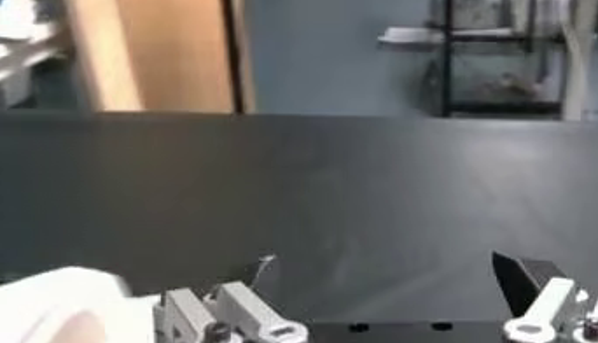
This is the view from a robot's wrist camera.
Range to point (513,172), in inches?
19 inches
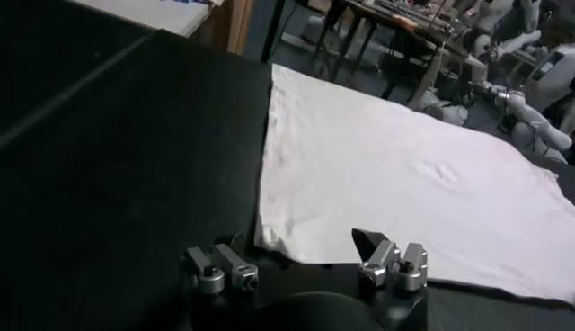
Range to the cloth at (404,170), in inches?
18 inches
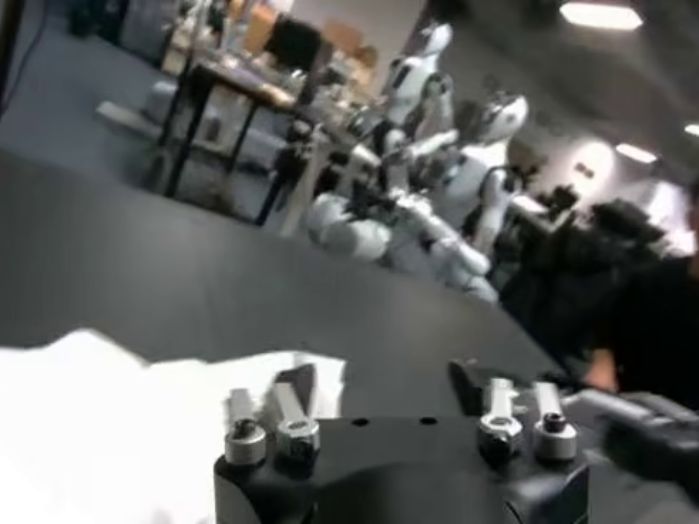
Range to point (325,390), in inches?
16 inches
